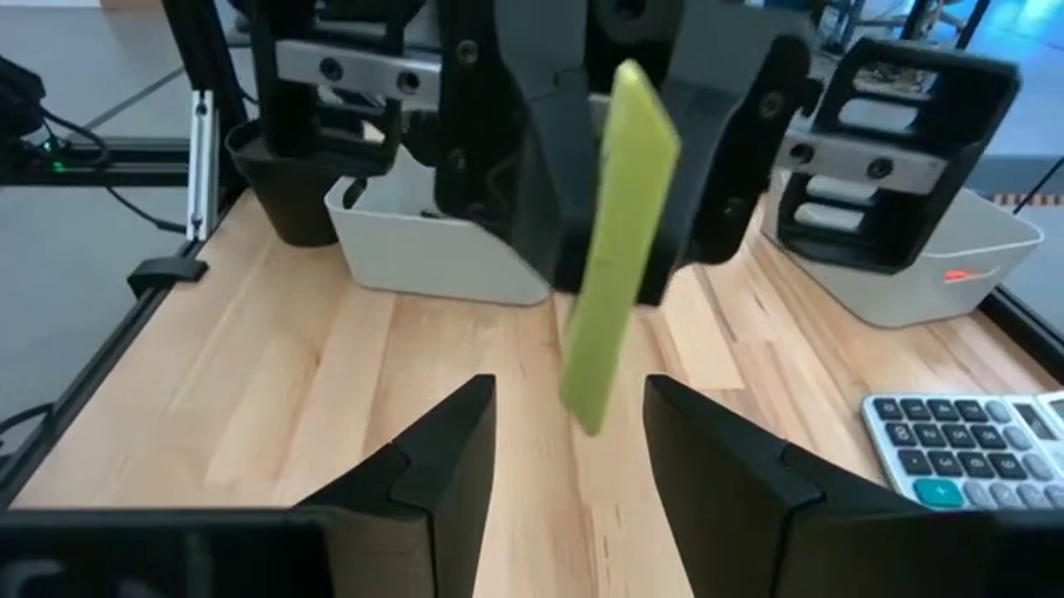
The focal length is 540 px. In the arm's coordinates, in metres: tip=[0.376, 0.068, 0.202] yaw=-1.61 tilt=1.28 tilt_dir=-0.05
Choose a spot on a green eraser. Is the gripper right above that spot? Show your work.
Green eraser: pixel (640, 140)
Where the gripper would land: (581, 395)
Offset right in the image ≈ 0.002 m
Offset up in the image ≈ -0.015 m, after correcting for the viewing angle (in raw pixels, the point is above the landing spot)
Image right, in the arm's axes = (cos(yaw), sin(yaw)) = (cos(-1.61), sin(-1.61)) = (-0.039, -0.999)
Image up, in the arm's axes = (-sin(yaw), cos(yaw)) = (0.999, -0.039)
Move = offset right × image right + offset up × image up = 0.002 × (-0.039, -0.999) + (-0.015) × (0.999, -0.039) = (-0.015, -0.001) m
New position = tip + move = (0.376, 0.068) + (-0.015, -0.001) = (0.361, 0.067) m
Length of the move = √((-0.015)² + (-0.001)²) = 0.015 m
Lined up (within 0.02 m)? 0.015 < 0.02, so yes
